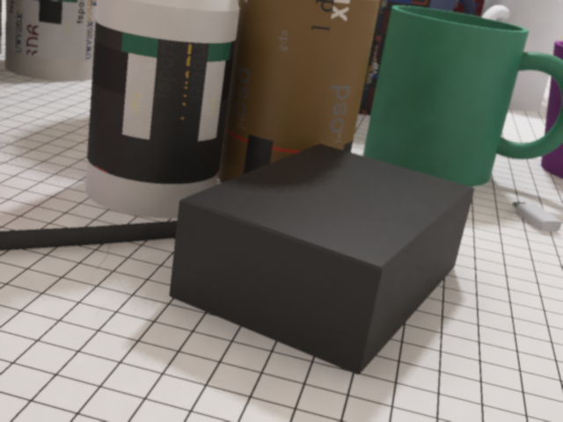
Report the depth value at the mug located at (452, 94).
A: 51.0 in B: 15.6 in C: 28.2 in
B: 15.6 in
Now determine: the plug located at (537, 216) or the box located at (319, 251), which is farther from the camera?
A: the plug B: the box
A: the plug
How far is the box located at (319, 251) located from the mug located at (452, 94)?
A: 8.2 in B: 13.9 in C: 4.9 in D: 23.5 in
A: 8.2 in
